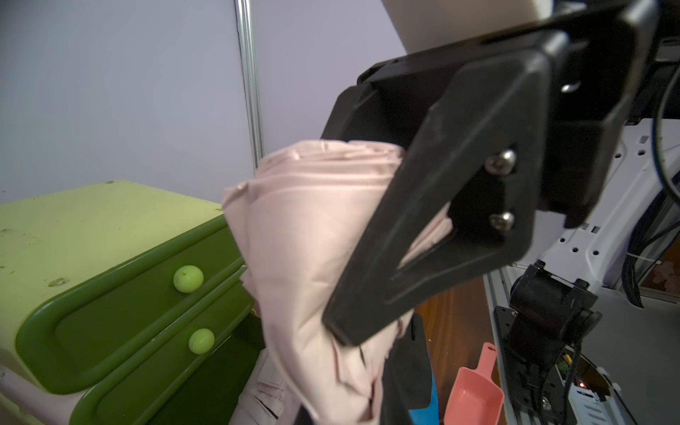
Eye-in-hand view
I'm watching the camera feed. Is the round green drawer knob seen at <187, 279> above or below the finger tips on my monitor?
Above

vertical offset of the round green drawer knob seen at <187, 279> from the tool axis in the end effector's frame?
4.7 centimeters down

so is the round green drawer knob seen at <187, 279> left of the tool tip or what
Yep

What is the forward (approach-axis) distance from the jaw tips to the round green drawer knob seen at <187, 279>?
Approx. 11.2 centimeters

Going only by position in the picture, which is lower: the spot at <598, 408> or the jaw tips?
The spot at <598, 408>

